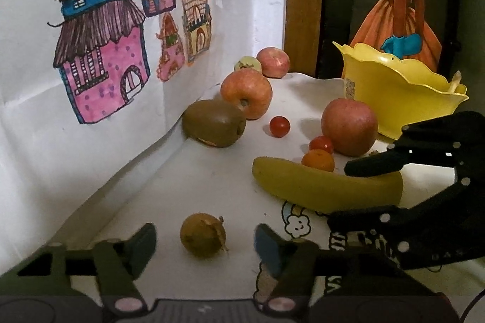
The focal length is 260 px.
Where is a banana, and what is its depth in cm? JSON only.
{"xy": [308, 185], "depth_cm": 19.1}
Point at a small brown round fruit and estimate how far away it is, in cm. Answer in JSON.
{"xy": [203, 236], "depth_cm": 15.5}
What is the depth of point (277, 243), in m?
0.108
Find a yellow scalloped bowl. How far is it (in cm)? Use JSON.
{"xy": [396, 93], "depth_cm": 23.2}
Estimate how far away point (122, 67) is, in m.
0.162
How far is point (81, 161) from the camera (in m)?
0.144
